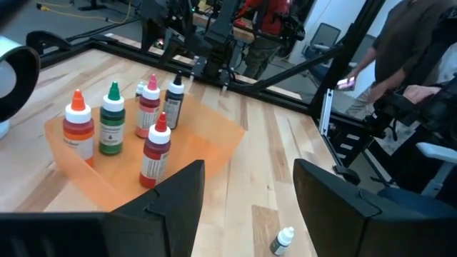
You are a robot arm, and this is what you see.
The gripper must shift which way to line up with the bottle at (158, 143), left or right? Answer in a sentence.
In the photo, the bottle at (158, 143) is found to the left of the gripper.
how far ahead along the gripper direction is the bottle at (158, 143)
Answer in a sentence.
Looking down the gripper's axis, the fingertips are behind the bottle at (158, 143) by 18.0 cm.
